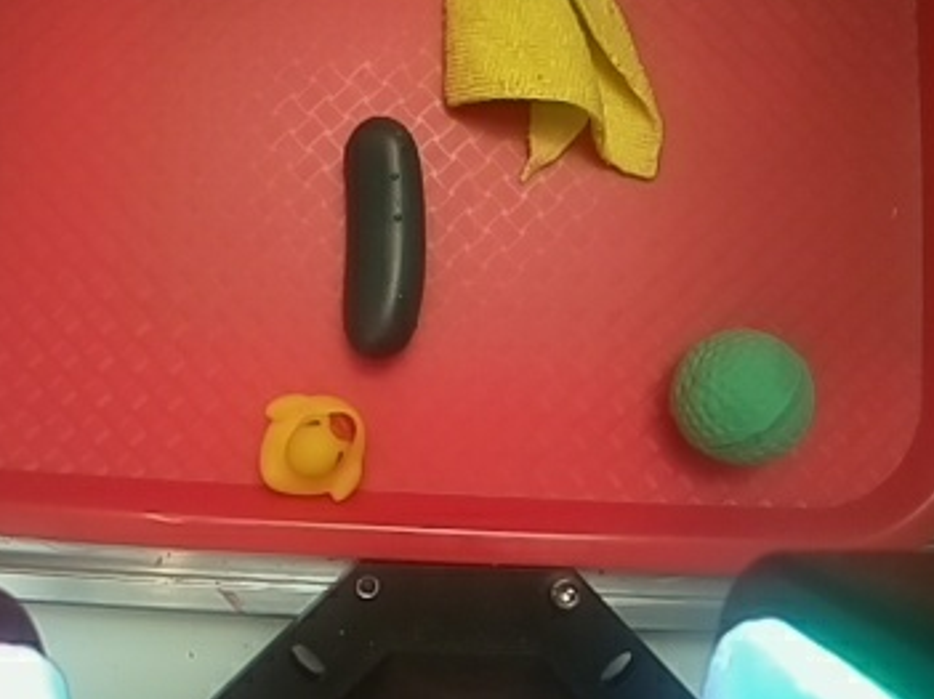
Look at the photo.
Question: If the yellow rubber duck were stacked directly on top of the green knitted ball, which way would the yellow rubber duck have to shift sideways in the image: right or left?
Answer: right

Question: A list of the two items meant to run from right to left was accidentally written left to right. Which item heads that mistaken list, the green knitted ball or the yellow rubber duck?
Answer: the yellow rubber duck

Question: Would tapping the red tray at <33, 62> from the left move it closer to the middle of the image?
Answer: yes

Question: Suppose a haze effect is added that grows stronger toward the top of the picture; which of the green knitted ball or the plastic pickle looks hazier?
Answer: the plastic pickle

